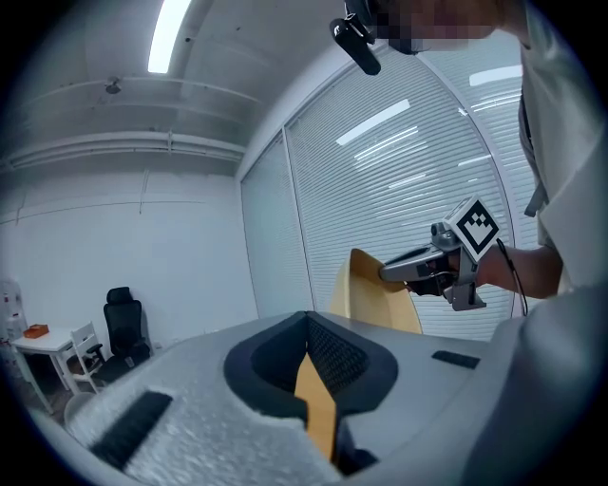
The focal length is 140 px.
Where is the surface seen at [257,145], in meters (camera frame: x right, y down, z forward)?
(-0.559, -1.167, 1.492)

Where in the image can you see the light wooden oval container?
(375, 294)

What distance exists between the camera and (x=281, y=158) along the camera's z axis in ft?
3.81

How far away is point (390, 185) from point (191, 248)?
2.14 m

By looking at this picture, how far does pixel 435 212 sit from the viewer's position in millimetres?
459

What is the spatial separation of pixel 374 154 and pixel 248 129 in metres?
2.02

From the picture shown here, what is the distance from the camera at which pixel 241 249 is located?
1.98 meters

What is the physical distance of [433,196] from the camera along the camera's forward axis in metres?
0.46

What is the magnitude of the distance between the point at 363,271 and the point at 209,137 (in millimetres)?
2822

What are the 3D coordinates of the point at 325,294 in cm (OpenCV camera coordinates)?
(13.9, 35.0, 91.6)

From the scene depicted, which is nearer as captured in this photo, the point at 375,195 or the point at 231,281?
the point at 375,195

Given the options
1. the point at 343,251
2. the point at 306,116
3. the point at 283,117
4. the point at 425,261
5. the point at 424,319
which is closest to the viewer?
the point at 425,261

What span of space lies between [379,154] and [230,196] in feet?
6.81

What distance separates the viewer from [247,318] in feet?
5.98

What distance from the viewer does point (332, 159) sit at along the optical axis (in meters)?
0.80

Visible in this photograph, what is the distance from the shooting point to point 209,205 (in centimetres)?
180.1

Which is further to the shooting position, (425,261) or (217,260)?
(217,260)

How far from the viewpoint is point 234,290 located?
1804mm
